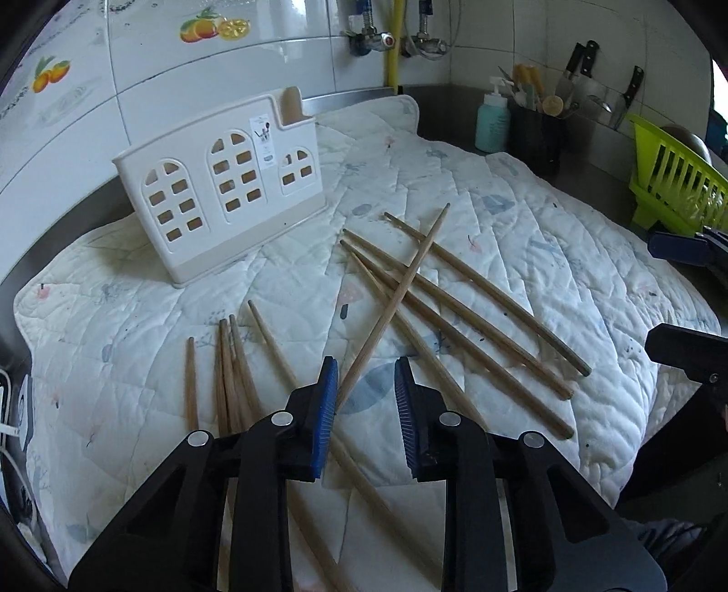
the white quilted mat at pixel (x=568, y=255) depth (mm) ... 229
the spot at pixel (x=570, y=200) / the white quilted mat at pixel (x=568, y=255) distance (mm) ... 160
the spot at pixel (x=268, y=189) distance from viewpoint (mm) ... 243
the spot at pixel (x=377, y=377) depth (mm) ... 163
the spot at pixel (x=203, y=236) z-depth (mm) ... 222
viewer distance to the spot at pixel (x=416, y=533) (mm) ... 98
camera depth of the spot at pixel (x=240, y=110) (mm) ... 177
